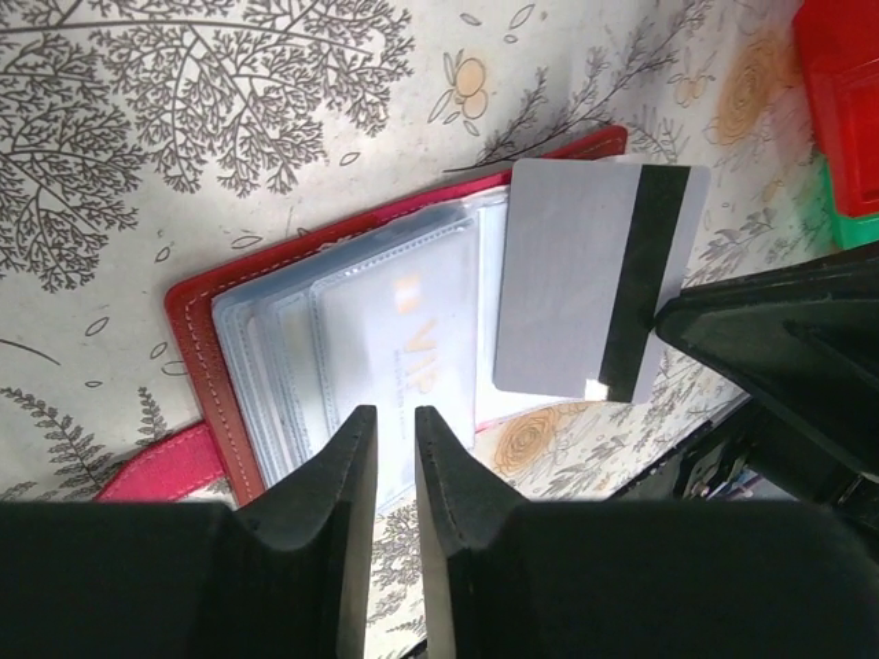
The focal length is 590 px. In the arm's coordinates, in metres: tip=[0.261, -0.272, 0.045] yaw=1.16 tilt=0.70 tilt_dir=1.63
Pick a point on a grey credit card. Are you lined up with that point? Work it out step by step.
Grey credit card: at (603, 216)
Going straight down, the gripper lands at: (352, 369)
Gap right in the image ≈ 0.076 m
Gap up in the image ≈ 0.032 m
Image right, in the arm's axes = (cos(yaw), sin(yaw)) = (cos(1.16), sin(1.16)) = (0.399, 0.917)
Image up, in the arm's axes = (-sin(yaw), cos(yaw)) = (-0.917, 0.399)
Move = gap right × image right + gap up × image up = 0.076 × (0.399, 0.917) + 0.032 × (-0.917, 0.399) = (0.001, 0.082) m
Goal = tip + move = (0.261, -0.272) + (0.001, 0.082) = (0.262, -0.190) m
Distance to move = √(0.001² + 0.082²) = 0.082 m
Lined up (within 0.02 m)? 0.082 ≥ 0.02, so no
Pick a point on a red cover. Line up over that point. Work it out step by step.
Red cover: at (170, 470)
Going straight down, the gripper lands at: (352, 369)
Gap right in the image ≈ -0.051 m
Gap up in the image ≈ -0.019 m
Image right, in the arm's axes = (cos(yaw), sin(yaw)) = (cos(1.16), sin(1.16)) = (0.399, 0.917)
Image up, in the arm's axes = (-sin(yaw), cos(yaw)) = (-0.917, 0.399)
Move = gap right × image right + gap up × image up = -0.051 × (0.399, 0.917) + (-0.019) × (-0.917, 0.399) = (-0.003, -0.054) m
Goal = tip + move = (0.261, -0.272) + (-0.003, -0.054) = (0.258, -0.326) m
Distance to move = √((-0.003)² + (-0.054)²) = 0.054 m
Lined up before the move (within 0.02 m)? 0.054 ≥ 0.02, so no
